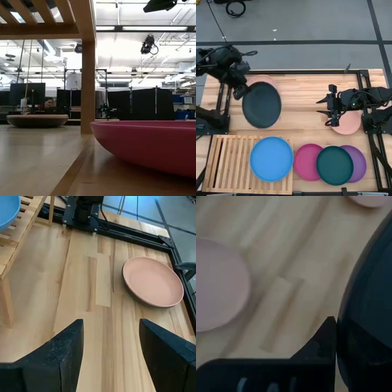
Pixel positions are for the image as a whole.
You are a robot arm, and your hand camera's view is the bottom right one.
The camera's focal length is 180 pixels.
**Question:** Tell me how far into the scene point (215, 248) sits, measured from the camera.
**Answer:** ~17.4 inches

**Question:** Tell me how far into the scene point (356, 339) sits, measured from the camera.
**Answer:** ~2.8 inches

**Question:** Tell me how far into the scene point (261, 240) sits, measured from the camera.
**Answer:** ~18.2 inches

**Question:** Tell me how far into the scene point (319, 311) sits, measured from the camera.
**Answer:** ~18.3 inches

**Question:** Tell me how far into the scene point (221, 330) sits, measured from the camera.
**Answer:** ~16.7 inches

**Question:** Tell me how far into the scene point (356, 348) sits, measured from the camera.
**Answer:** ~2.6 inches

